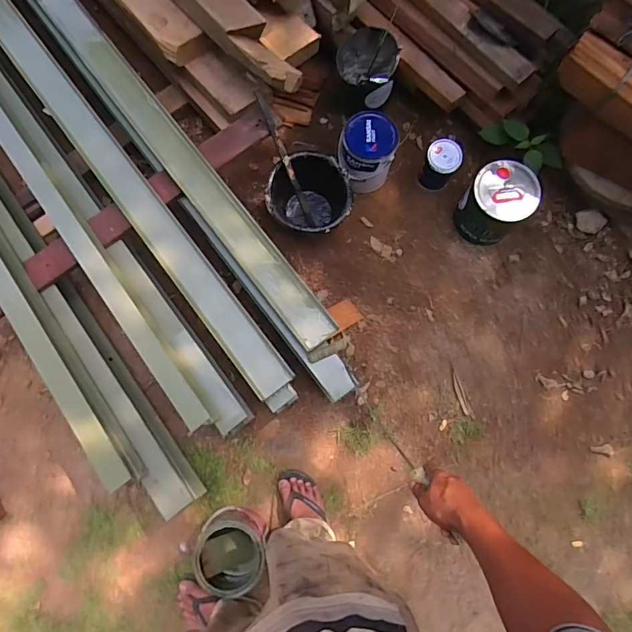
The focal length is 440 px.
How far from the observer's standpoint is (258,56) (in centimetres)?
115.4

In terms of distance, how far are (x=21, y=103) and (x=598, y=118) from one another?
1.657m

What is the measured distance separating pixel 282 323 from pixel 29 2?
50.68 inches

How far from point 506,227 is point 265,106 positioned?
77.7cm

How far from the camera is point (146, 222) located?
1.115 m

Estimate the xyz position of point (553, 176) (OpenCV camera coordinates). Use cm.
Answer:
(73.3, -43.2, 136.7)

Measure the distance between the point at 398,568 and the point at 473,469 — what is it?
1.138 ft

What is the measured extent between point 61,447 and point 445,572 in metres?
1.134

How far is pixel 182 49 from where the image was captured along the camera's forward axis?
128.4 centimetres

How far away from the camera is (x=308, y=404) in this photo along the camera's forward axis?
4.251 feet

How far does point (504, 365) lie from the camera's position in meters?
1.336

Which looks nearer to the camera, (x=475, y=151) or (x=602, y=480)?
(x=602, y=480)

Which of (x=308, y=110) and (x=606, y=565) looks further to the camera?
(x=308, y=110)

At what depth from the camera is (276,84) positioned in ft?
3.798

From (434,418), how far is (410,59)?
1120 millimetres

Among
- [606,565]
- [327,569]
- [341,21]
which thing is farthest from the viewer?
[341,21]

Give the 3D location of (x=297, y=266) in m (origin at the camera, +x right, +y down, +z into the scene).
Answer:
(-0.058, -0.158, 1.405)

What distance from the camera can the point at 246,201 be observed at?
144.5 centimetres

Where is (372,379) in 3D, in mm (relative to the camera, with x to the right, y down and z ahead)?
(169, 190, 1323)

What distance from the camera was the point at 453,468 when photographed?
4.184ft

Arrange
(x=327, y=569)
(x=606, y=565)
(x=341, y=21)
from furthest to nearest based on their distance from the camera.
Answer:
(x=341, y=21)
(x=606, y=565)
(x=327, y=569)

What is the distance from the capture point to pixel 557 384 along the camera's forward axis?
4.329 ft

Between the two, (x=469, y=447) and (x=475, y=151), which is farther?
(x=475, y=151)
